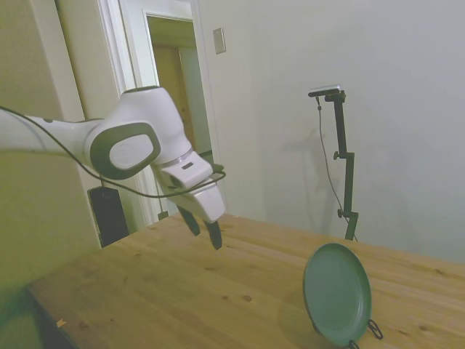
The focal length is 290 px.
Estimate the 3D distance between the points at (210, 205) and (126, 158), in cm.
16.7
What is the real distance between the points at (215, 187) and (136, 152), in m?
0.15
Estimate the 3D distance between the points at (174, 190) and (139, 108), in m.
0.20
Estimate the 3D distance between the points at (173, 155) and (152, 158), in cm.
4.7
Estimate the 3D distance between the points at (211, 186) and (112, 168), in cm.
17.1
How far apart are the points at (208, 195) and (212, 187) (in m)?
0.02
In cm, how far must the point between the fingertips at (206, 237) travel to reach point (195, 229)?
4.1
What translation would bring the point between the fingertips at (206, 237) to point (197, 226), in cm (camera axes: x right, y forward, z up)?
-2.4, 2.8, 2.0
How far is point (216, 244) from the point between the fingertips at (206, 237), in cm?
4.9
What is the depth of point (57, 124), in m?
0.50
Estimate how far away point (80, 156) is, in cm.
52.7
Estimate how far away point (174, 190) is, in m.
0.61
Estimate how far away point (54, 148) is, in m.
0.50
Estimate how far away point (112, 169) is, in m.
0.46
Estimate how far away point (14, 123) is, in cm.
44.3
